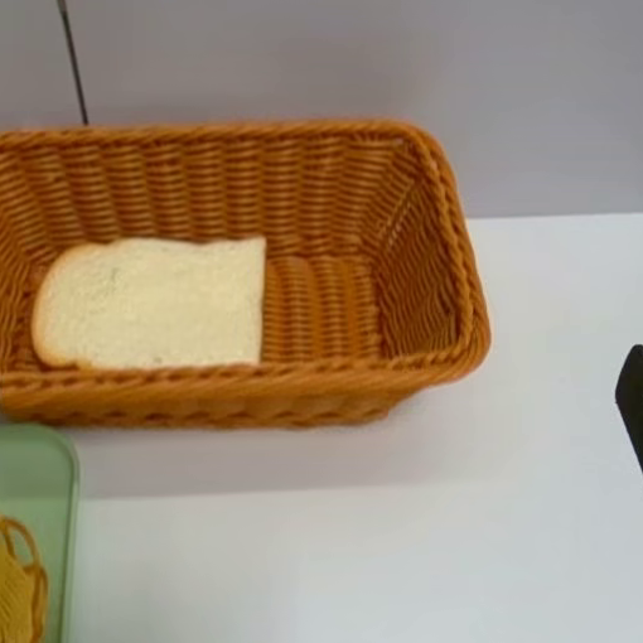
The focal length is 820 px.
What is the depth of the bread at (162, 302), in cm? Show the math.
Physical size ≈ 13.3 cm
Opposite edges: (34, 304), (262, 302)
Size in pixels = √((262 - 34)² + (304 - 302)²) = 228 px
Depth = focal length · physical size / size in pixels = 820 · 13.3 / 228 = 47.8 cm
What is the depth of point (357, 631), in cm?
40.1
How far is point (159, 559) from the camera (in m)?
0.425
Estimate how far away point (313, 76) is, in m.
0.475
